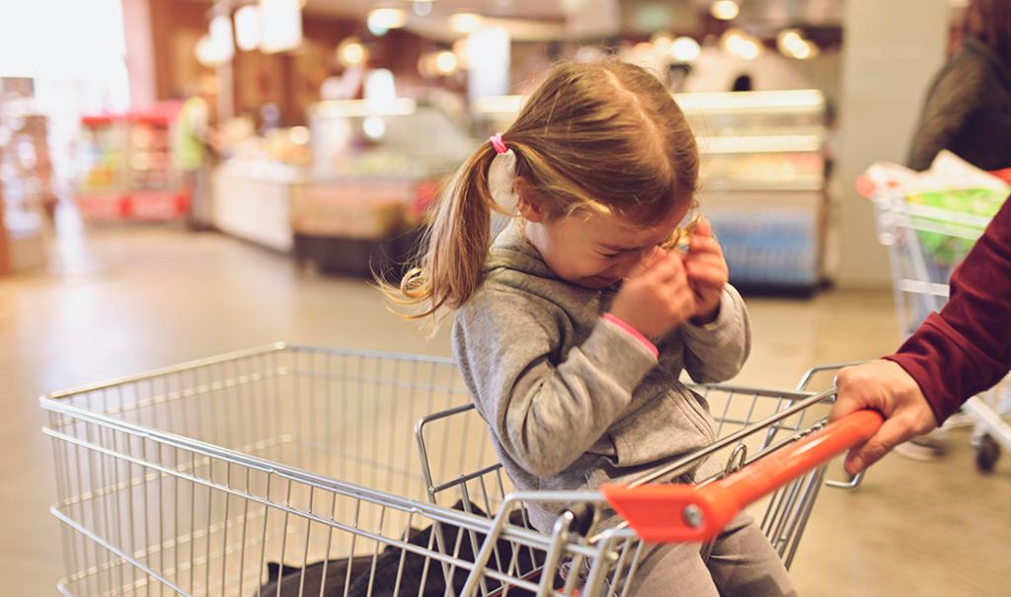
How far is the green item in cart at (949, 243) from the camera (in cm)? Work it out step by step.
Opposite edges: (905, 199), (1005, 199)
True size ≈ 28.8 cm
Size in the image = 1005 - 905 = 100 px
Focal length ≈ 780 px
Distance from the camera = focal length · true size / size in the image = 780 · 28.8 / 100 = 224.6 cm
